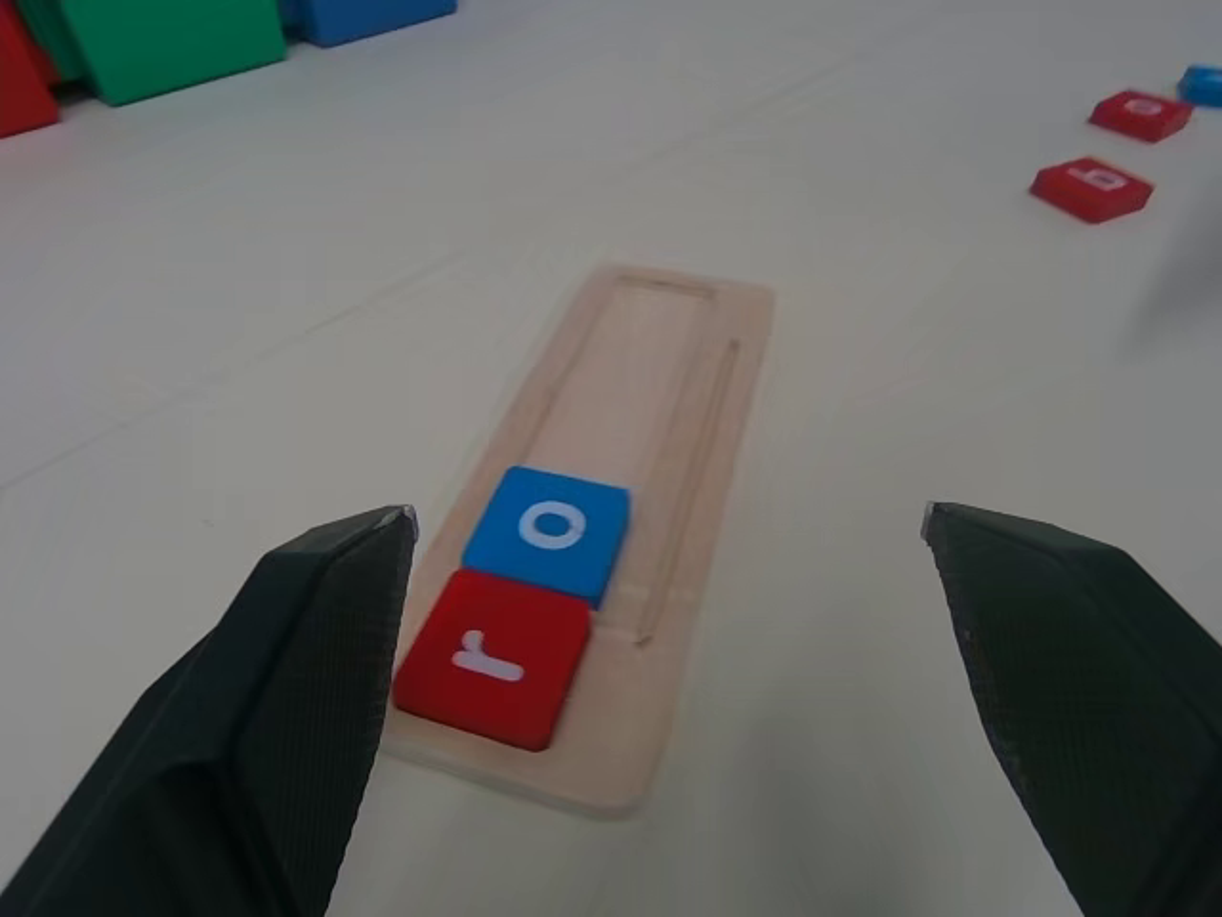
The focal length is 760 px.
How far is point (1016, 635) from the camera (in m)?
0.082
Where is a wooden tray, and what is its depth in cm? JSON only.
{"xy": [634, 400], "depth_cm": 20.3}
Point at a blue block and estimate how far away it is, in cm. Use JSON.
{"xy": [548, 533], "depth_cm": 15.4}
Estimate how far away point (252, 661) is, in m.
0.063
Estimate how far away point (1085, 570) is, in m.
0.073
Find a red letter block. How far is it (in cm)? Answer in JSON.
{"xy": [1138, 115], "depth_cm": 32.0}
